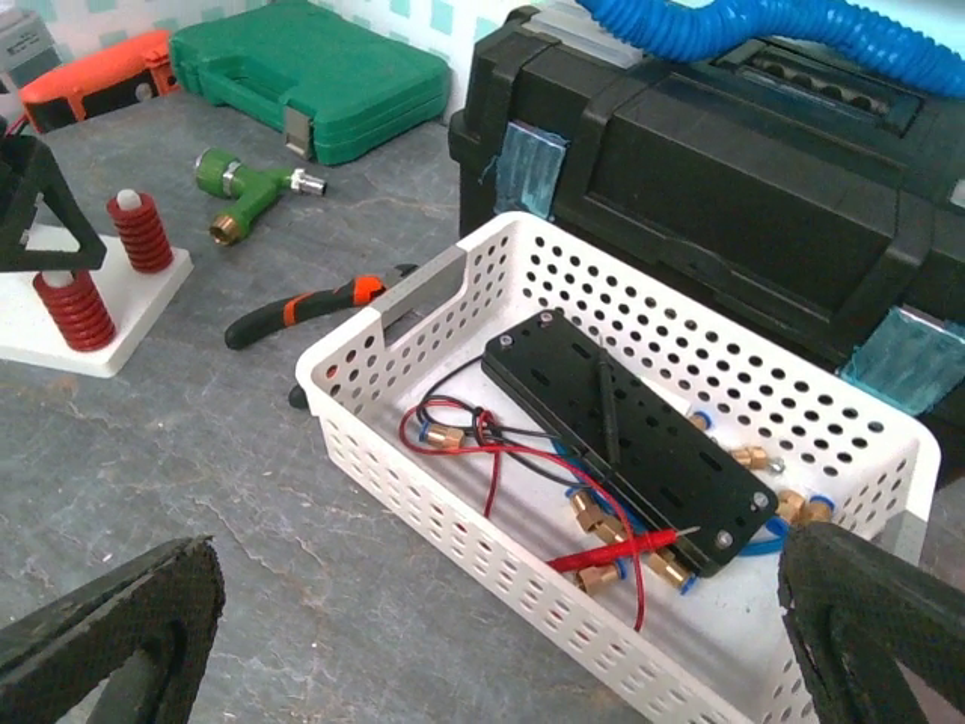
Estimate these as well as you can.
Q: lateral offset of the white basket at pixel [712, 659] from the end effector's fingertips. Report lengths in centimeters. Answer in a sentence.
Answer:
Compared with the fingertips, the white basket at pixel [712, 659] sits off to the side by 11.9 cm to the right.
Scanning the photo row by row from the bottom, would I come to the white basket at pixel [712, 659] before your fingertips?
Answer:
Yes.
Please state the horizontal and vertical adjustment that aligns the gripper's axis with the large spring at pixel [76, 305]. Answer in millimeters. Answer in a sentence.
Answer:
The sideways and vertical offset from the gripper's axis to the large spring at pixel [76, 305] is 249 mm to the left and 56 mm down.
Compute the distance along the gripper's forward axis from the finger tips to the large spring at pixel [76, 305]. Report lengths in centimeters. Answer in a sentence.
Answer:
Ignoring sideways offset, the large spring at pixel [76, 305] is ahead of the fingertips along the gripper's axis by 25.3 cm.
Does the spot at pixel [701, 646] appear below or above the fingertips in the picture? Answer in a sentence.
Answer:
The spot at pixel [701, 646] appears below the fingertips in the picture.
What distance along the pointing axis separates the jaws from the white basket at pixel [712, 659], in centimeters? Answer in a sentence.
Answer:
Looking down the gripper's axis, the fingertips are behind the white basket at pixel [712, 659] by 13.2 cm.
